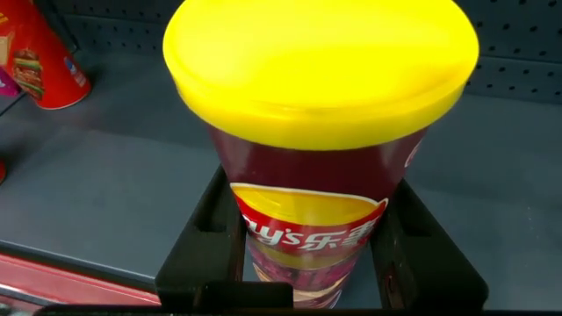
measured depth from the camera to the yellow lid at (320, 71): 5.1 cm.
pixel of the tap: Not found.
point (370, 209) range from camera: 7.4 cm.
